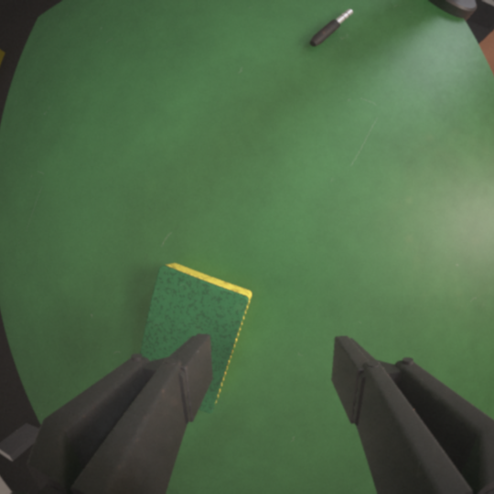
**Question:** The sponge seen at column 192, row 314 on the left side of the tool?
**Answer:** Yes.

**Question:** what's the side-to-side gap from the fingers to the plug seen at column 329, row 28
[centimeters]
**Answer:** 4.8 cm right.

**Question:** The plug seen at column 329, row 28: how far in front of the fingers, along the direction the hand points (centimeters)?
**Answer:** 4.3 cm.

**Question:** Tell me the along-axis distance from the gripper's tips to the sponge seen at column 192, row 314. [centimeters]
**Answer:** 3.4 cm.

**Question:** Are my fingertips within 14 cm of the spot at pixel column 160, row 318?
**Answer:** Yes.

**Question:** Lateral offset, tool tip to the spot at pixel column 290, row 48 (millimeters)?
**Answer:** 14 mm right.

